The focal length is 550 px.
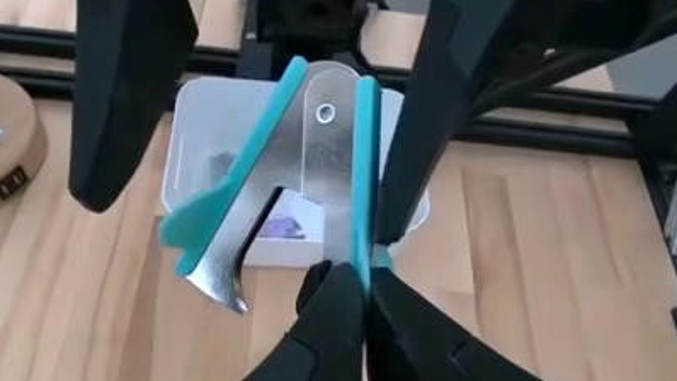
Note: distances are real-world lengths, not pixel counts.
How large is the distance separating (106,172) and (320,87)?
0.155ft

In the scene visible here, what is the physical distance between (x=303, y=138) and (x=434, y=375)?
0.217 ft

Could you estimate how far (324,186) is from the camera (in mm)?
117

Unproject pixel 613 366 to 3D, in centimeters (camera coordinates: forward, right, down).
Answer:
(45.5, 22.4, 14.4)

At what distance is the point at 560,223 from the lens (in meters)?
0.527

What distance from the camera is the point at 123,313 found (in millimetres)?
416

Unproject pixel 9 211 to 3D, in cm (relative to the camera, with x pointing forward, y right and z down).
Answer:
(44.8, -27.7, 1.8)

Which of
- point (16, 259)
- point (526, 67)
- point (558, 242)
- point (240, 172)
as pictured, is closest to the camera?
point (240, 172)

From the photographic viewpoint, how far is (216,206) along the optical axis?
126 mm

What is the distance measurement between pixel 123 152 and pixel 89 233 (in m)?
0.377

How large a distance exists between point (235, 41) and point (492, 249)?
33.7cm

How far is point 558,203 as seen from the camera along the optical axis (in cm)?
54.0

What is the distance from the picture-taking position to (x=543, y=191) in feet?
1.788

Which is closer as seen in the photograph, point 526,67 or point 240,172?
point 240,172

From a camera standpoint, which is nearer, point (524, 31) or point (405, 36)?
point (524, 31)

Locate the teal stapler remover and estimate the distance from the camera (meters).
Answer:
(283, 181), 0.121 meters

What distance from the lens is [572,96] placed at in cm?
59.8

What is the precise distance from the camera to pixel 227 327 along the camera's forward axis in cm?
42.3
